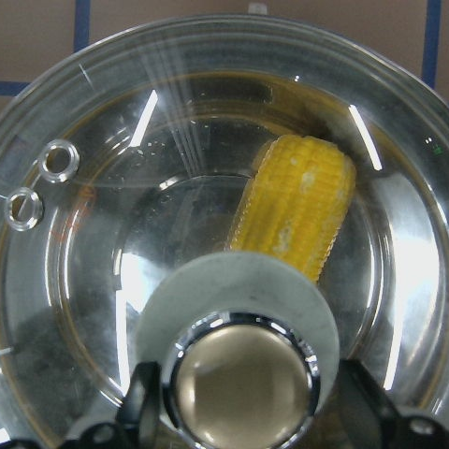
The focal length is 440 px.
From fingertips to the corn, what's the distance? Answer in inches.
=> Roughly 3.5 in.
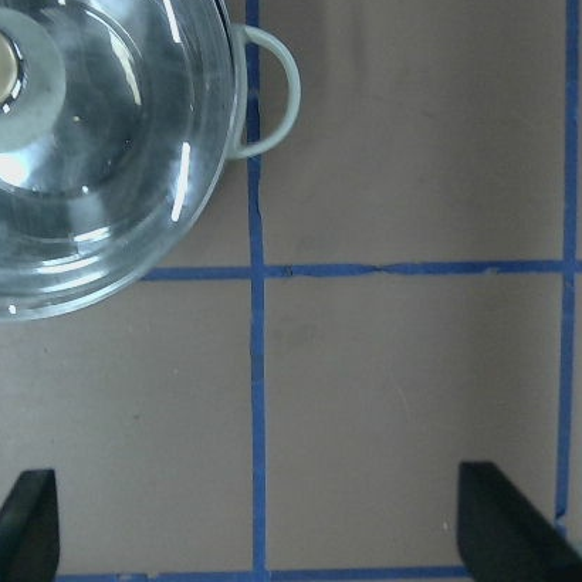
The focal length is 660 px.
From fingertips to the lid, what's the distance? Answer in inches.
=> Roughly 8.1 in.
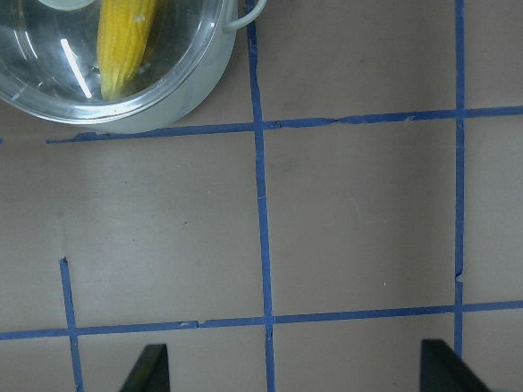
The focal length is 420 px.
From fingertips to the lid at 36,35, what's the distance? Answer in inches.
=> Roughly 14.8 in.
